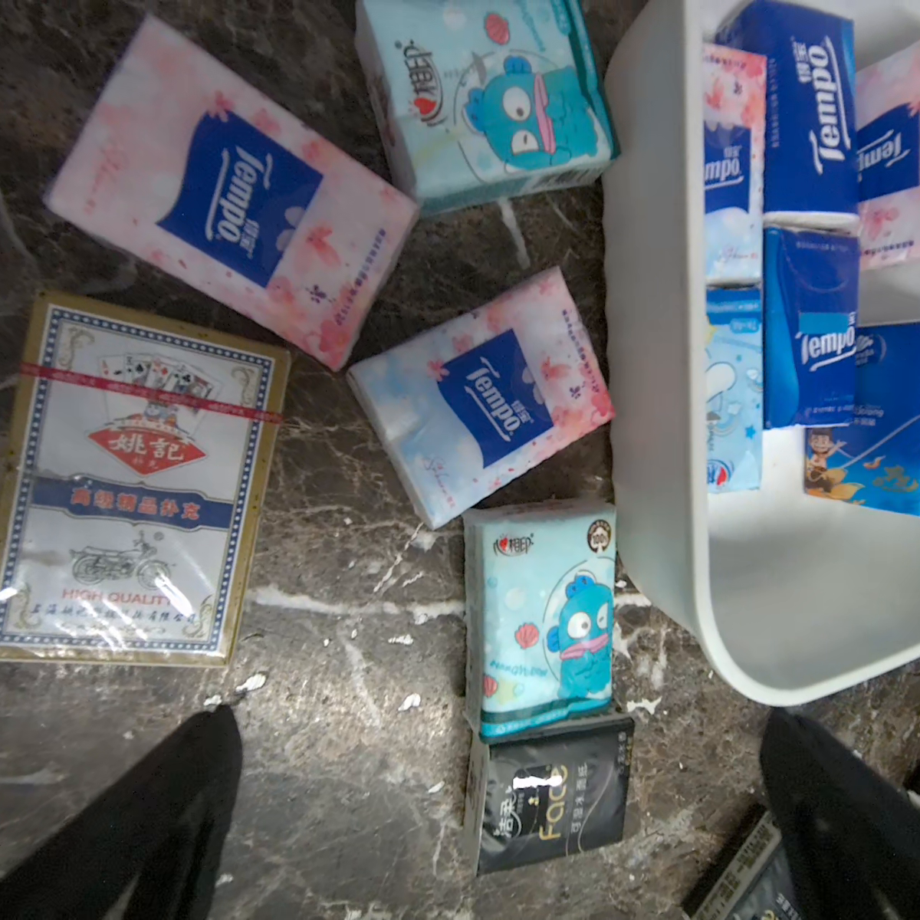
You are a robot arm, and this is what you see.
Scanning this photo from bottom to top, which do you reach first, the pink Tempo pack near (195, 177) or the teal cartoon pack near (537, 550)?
The teal cartoon pack.

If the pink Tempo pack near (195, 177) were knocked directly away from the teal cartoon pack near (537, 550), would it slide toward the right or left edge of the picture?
Left.

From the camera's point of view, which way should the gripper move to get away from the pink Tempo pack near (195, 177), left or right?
Right.

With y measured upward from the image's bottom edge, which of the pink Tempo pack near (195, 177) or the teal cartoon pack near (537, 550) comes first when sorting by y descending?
The pink Tempo pack.

